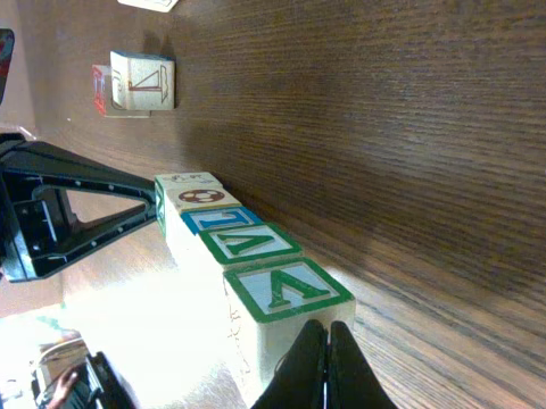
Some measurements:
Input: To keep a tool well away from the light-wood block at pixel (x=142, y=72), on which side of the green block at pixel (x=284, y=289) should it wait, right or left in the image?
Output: Right.
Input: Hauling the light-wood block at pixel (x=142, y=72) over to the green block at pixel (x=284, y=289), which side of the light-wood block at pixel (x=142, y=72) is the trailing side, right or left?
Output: Left.
